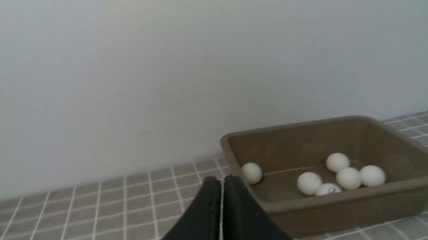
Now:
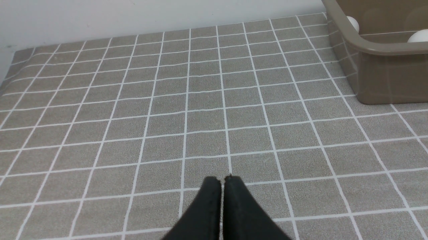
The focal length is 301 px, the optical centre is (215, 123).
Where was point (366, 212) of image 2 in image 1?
out of view
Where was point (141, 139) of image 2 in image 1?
out of view
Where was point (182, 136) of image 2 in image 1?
out of view
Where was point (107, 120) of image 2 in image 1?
out of view
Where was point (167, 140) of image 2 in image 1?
out of view
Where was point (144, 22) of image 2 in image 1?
[82, 173]
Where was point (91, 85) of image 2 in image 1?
out of view
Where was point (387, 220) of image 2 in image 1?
out of view
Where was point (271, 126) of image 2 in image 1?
out of view
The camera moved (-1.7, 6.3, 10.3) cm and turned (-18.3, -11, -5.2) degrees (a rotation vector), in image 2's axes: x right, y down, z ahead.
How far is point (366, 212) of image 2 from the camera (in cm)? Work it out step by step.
Same point in image 1: out of view, so can't triangulate
Depth by eye ≈ 25.6 cm
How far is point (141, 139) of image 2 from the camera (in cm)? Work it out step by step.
Same point in image 1: out of view, so can't triangulate
Depth by eye ≈ 34.5 cm
